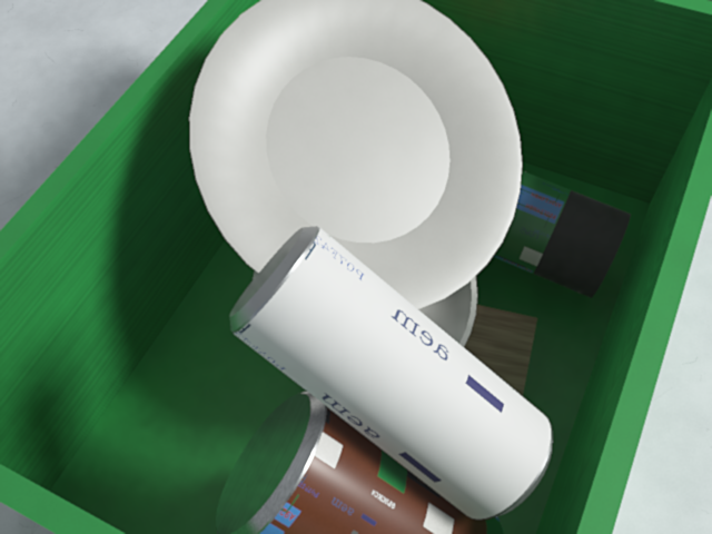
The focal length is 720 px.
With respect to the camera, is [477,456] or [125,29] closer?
[477,456]

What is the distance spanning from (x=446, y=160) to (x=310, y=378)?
0.625 ft

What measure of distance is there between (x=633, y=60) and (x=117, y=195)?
325 mm

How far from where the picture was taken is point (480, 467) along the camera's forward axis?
27.7cm

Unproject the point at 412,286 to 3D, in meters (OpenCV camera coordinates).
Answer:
(0.030, 0.010, 0.389)

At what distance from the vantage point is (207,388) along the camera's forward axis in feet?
1.57

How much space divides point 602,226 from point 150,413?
31.2 centimetres

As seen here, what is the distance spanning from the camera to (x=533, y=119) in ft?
1.75

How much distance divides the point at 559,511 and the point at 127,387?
28.7 centimetres

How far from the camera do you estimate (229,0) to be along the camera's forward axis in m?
0.44

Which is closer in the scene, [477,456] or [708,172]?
[477,456]

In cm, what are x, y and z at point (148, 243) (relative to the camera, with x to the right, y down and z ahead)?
(-12.9, -1.5, 45.0)

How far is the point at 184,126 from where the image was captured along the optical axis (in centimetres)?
43.9

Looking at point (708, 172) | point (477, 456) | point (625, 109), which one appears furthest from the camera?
point (625, 109)

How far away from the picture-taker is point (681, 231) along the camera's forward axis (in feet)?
1.09

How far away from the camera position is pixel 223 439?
18.14 inches

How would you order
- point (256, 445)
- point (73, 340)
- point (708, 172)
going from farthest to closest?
point (73, 340) > point (708, 172) > point (256, 445)

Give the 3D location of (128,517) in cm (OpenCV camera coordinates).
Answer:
(-13.7, 15.2, 43.7)

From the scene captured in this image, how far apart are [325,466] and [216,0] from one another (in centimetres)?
29.2

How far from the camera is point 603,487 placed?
0.890 ft

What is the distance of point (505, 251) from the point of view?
0.47 m

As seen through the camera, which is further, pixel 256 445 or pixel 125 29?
pixel 125 29

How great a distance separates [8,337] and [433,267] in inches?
8.73
